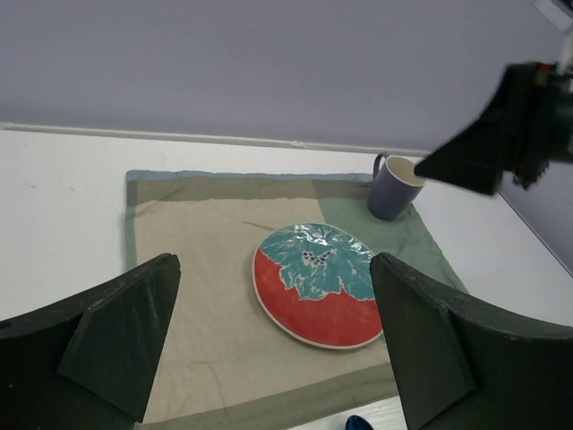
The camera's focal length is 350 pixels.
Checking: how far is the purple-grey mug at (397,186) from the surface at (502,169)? Just about 326 mm.
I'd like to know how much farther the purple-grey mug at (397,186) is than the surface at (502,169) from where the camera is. Around 325 mm deeper.
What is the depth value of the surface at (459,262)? I'd say 641 mm.
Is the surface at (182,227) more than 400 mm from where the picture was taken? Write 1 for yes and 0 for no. 1
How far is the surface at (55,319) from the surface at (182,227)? Best guess: 457 mm.
